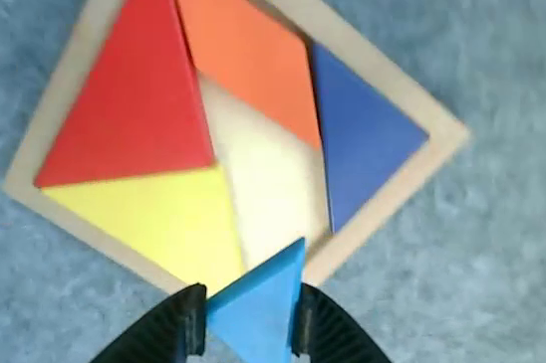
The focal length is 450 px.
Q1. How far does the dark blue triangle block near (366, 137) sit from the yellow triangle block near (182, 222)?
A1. about 7.4 centimeters

